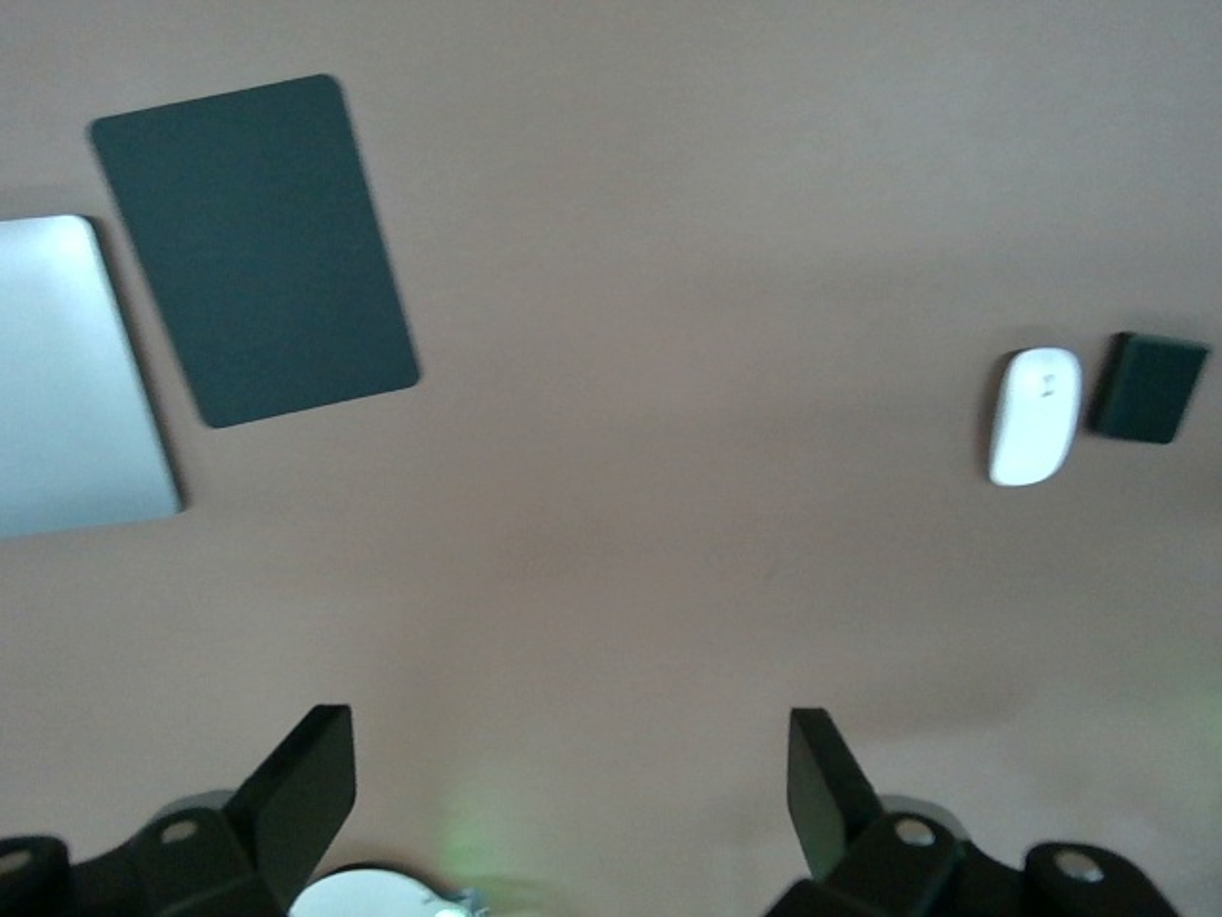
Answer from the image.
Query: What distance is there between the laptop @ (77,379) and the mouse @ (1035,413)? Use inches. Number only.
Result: 27.7
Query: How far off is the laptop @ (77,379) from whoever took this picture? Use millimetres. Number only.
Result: 505
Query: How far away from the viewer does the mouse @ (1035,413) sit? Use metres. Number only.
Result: 0.576
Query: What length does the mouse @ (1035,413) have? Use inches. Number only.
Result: 4.4
